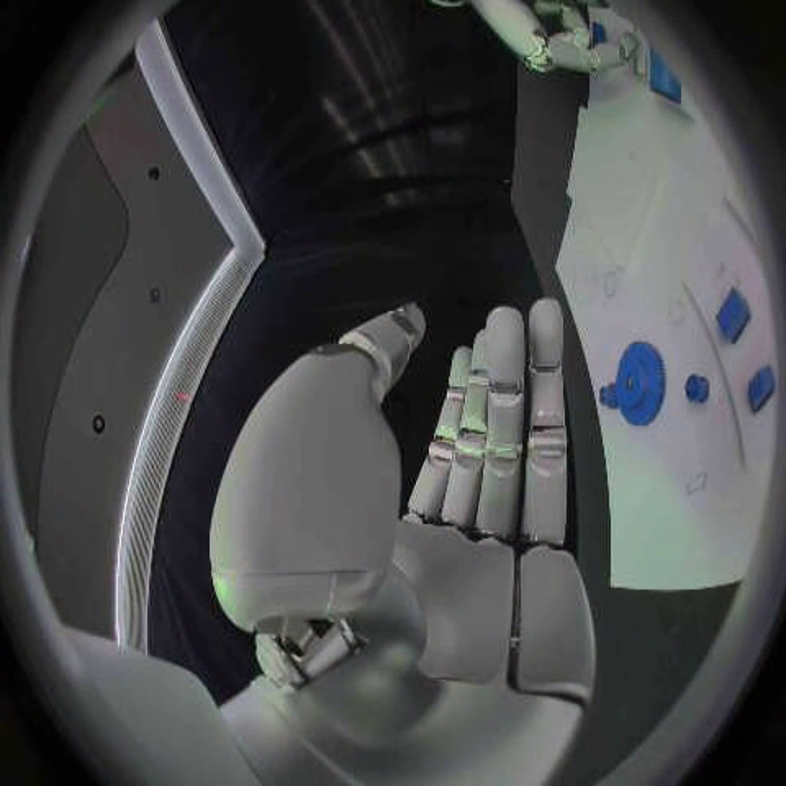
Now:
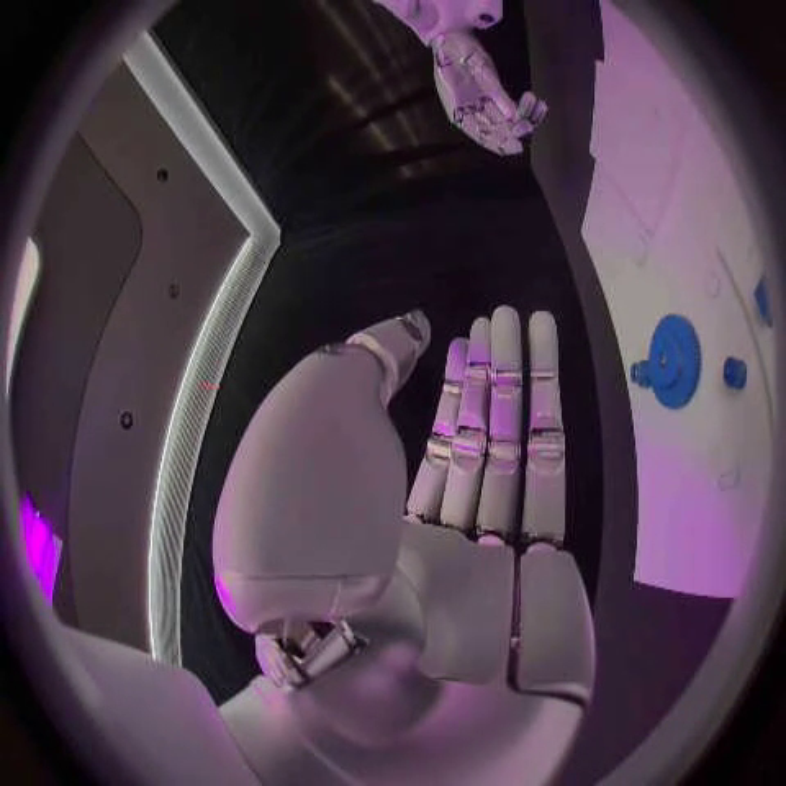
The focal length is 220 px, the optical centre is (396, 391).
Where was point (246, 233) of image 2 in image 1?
[231, 244]
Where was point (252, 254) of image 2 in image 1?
[236, 266]
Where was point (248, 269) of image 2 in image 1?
[230, 281]
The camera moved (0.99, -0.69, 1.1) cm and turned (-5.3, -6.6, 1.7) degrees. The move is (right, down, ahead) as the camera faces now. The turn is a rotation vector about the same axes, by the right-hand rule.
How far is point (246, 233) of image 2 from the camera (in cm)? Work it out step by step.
Match in image 1: (231, 244)
Lens distortion: too large to triangulate
Estimated depth ~ 123.3 cm
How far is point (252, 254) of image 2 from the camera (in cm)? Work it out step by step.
Match in image 1: (236, 266)
Lens distortion: too large to triangulate
Estimated depth ~ 126.3 cm
